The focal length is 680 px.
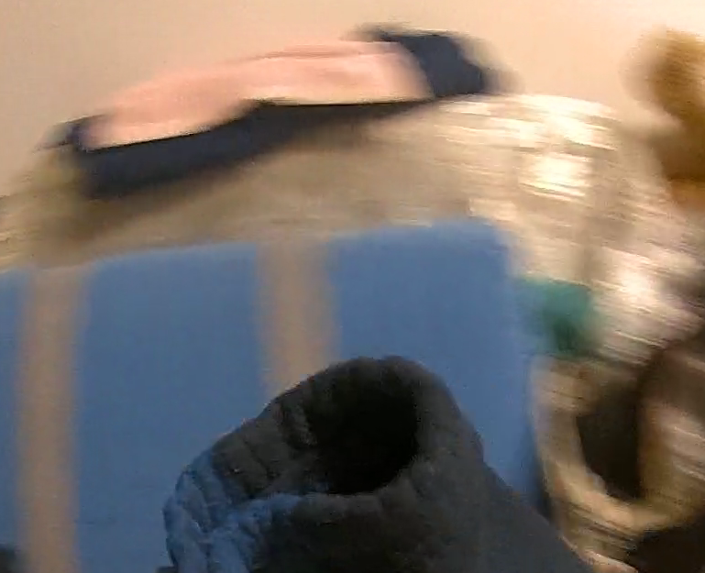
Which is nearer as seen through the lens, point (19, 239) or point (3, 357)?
point (3, 357)

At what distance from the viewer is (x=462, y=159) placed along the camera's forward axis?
0.628m

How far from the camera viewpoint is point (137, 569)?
45.2cm

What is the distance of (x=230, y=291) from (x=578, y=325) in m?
0.284

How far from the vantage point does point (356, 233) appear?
1.846 feet

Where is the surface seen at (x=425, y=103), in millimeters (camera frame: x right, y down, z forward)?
(73, -173, 628)

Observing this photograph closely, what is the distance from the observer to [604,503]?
460 millimetres

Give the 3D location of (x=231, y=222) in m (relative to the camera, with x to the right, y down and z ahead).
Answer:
(-0.108, -0.059, 0.617)

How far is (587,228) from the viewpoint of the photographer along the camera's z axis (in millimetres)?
627

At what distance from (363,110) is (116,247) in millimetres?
259

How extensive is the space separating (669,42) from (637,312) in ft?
1.299

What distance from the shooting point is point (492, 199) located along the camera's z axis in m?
0.624

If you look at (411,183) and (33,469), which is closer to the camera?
(33,469)

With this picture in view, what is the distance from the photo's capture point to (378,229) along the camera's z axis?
566 mm

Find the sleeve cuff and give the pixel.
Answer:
(349, 462)

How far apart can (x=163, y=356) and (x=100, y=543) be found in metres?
0.150

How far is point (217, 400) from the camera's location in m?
0.483

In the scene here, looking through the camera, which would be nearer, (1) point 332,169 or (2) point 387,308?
(2) point 387,308
